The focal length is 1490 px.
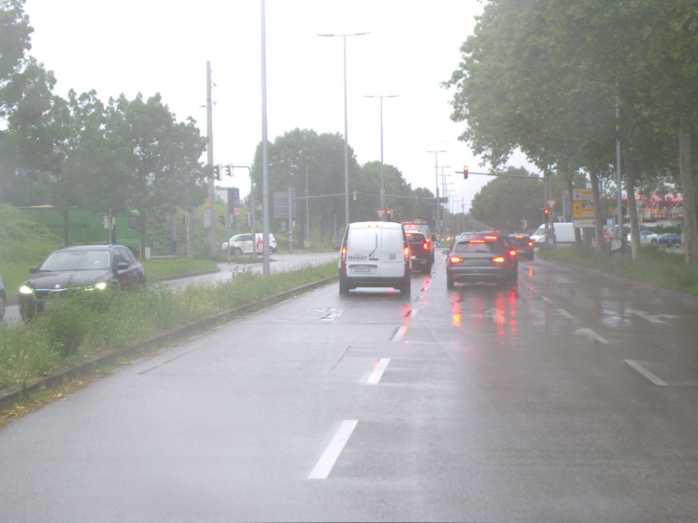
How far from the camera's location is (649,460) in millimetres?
10422

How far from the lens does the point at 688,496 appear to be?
9070 mm

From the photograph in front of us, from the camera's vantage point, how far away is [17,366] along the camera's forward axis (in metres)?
14.1

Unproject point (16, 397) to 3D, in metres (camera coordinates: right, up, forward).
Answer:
(-2.85, -1.16, 12.83)

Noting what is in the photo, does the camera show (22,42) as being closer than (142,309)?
No

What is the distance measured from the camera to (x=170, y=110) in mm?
76175

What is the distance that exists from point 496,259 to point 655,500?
3219 cm

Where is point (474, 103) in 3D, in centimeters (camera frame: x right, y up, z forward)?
(527, 655, 6251)

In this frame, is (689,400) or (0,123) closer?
(689,400)

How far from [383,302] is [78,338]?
795 inches

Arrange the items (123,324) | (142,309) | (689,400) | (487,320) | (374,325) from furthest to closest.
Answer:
1. (487,320)
2. (374,325)
3. (142,309)
4. (123,324)
5. (689,400)

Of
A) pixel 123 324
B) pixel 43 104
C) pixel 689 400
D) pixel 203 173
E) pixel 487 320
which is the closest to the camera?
pixel 689 400

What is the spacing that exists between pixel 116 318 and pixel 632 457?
8586 millimetres

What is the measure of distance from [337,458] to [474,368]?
7.20 meters

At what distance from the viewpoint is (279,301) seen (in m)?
30.3

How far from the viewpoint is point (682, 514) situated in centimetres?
839

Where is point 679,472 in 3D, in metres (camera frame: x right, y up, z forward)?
(2.21, -1.40, 9.98)

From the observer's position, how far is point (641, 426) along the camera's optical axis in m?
12.1

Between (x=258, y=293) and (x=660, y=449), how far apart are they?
1787 cm

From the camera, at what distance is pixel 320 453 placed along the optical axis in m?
10.8

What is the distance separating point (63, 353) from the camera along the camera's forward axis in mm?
15098

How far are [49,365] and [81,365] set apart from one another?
103 centimetres

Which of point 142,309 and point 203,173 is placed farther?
point 203,173
